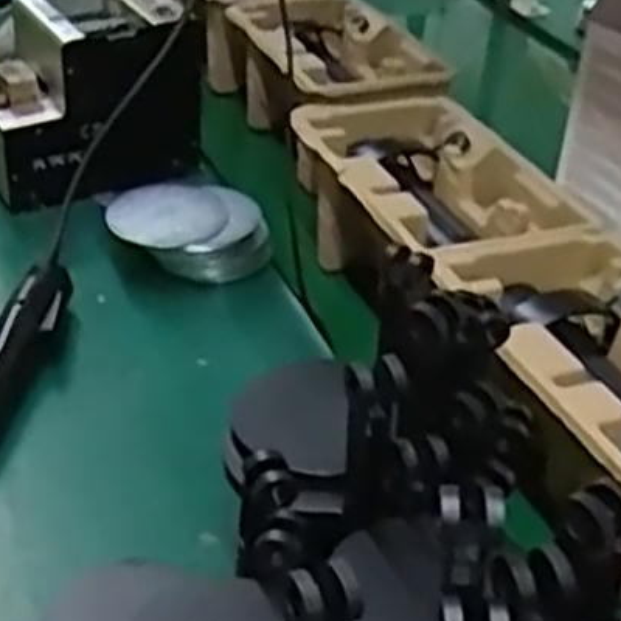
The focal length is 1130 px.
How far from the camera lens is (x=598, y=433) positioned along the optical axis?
2.049ft

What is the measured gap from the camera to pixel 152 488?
703mm

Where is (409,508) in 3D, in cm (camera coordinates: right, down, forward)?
(4.7, 9.7, 55.8)

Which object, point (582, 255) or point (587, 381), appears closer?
point (587, 381)

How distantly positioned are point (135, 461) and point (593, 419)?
281 millimetres

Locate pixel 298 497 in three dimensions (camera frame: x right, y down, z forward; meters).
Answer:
(-0.006, 0.093, 0.559)

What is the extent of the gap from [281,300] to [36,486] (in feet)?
0.830

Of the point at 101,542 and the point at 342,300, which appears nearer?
the point at 101,542

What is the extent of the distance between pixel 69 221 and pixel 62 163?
59mm

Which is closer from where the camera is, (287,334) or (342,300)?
(287,334)

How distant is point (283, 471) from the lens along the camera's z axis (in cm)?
54.0

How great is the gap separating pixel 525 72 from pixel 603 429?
940 mm

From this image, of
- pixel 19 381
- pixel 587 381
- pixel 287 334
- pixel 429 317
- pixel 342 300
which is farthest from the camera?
pixel 342 300

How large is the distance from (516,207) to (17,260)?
38.5 cm

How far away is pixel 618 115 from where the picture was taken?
791mm

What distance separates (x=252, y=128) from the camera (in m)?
1.135

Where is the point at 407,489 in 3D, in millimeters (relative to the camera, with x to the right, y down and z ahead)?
(46, 86, 551)

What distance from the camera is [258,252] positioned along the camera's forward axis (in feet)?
2.892

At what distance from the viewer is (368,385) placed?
0.511 metres

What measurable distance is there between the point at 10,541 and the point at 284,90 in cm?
59.5

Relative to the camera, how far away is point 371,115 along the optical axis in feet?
3.007

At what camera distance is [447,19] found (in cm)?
170.2

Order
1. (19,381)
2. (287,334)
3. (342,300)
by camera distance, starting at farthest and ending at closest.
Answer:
(342,300), (287,334), (19,381)
